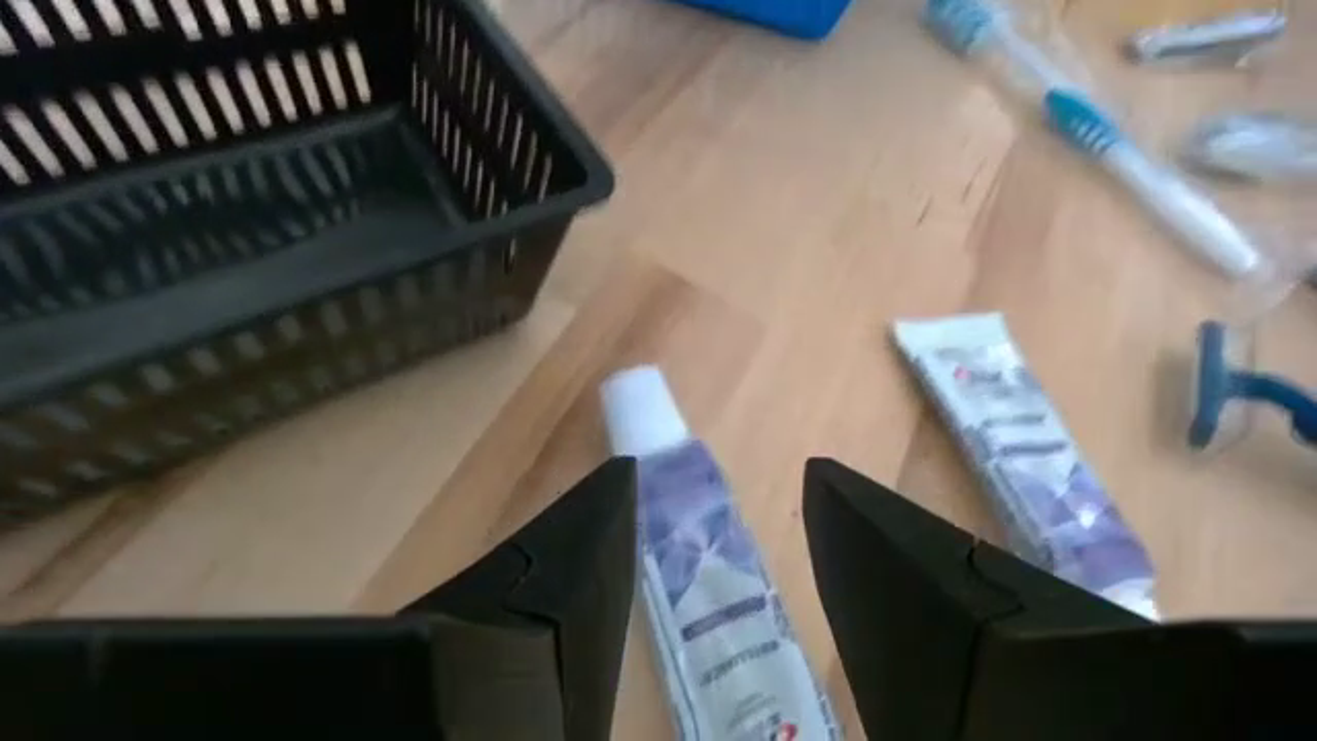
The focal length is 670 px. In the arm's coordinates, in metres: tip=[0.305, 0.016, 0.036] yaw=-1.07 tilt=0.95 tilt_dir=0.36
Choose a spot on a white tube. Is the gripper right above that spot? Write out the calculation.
White tube: at (696, 554)
Where the gripper would land: (688, 548)
Error right in the picture ≈ 0.002 m
Error up in the picture ≈ -0.001 m
Picture right, in the arm's axes = (cos(yaw), sin(yaw)) = (cos(-1.07), sin(-1.07)) = (0.480, -0.877)
Picture up, in the arm's axes = (-sin(yaw), cos(yaw)) = (0.877, 0.480)
Move = error right * picture right + error up * picture up = 0.002 * (0.480, -0.877) + (-0.001) * (0.877, 0.480) = (0.000, -0.002) m
New position = tip + move = (0.305, 0.016) + (0.000, -0.002) = (0.305, 0.014) m
Distance to move = sqrt(0.000^2 + (-0.002)^2) = 0.002 m
Lined up (within 0.02 m)? 0.002 < 0.02, so yes
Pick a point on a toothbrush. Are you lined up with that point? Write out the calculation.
Toothbrush: at (1122, 153)
Where the gripper would land: (688, 548)
Error right in the picture ≈ 0.165 m
Error up in the picture ≈ 0.156 m
Picture right, in the arm's axes = (cos(yaw), sin(yaw)) = (cos(-1.07), sin(-1.07)) = (0.480, -0.877)
Picture up, in the arm's axes = (-sin(yaw), cos(yaw)) = (0.877, 0.480)
Move = error right * picture right + error up * picture up = 0.165 * (0.480, -0.877) + 0.156 * (0.877, 0.480) = (0.216, -0.070) m
New position = tip + move = (0.305, 0.016) + (0.216, -0.070) = (0.521, -0.054) m
Distance to move = sqrt(0.216^2 + (-0.070)^2) = 0.227 m
Lined up (within 0.02 m)? 0.227 >= 0.02, so no
